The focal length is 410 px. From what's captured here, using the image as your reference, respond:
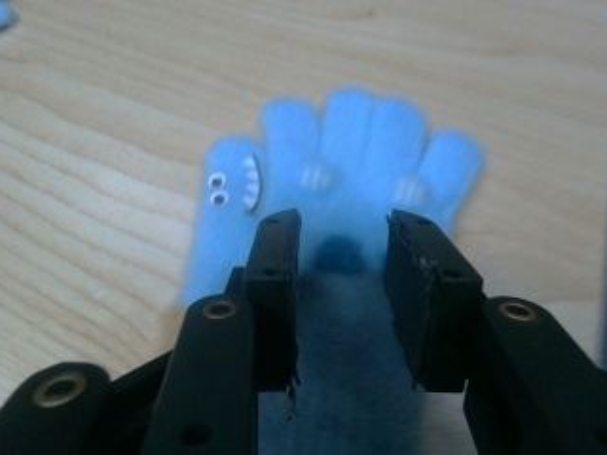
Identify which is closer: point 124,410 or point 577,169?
point 124,410

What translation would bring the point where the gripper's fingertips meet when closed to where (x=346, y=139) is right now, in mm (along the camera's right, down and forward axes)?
(5, -38, 23)

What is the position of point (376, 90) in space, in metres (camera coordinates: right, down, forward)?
(0.029, -0.054, 0.161)

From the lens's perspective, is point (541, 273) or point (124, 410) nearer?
point (124, 410)

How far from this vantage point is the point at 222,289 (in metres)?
0.093

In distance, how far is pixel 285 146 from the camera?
0.134 metres

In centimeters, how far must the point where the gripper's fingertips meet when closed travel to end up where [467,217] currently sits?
4.9

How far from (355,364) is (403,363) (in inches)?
0.42

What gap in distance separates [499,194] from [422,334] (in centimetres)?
7.9

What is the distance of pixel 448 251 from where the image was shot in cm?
8.1

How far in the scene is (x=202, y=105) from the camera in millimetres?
156

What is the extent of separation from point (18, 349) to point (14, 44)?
138 millimetres

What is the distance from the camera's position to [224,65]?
168 millimetres

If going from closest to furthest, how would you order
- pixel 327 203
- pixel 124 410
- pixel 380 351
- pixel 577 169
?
pixel 124 410
pixel 380 351
pixel 327 203
pixel 577 169

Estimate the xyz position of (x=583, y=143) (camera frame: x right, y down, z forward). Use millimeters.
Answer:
(101, -31, 148)

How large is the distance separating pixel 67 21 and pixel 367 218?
0.564ft

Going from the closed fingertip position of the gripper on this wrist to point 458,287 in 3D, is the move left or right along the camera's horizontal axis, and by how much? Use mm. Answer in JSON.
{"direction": "right", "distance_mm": 18}

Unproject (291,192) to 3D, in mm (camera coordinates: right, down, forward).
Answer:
(-4, -10, 122)

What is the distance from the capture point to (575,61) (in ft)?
0.566

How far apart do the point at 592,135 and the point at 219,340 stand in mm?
156

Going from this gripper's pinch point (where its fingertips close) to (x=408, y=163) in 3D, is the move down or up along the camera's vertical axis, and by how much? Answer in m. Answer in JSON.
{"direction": "up", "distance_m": 0.028}

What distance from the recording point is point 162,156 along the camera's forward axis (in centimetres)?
14.2

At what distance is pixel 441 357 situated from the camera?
0.249 ft

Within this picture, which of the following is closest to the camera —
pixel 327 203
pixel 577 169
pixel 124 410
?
pixel 124 410

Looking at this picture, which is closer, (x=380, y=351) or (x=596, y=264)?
(x=380, y=351)

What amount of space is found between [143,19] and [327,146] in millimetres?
116

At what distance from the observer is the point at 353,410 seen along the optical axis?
10.0 cm
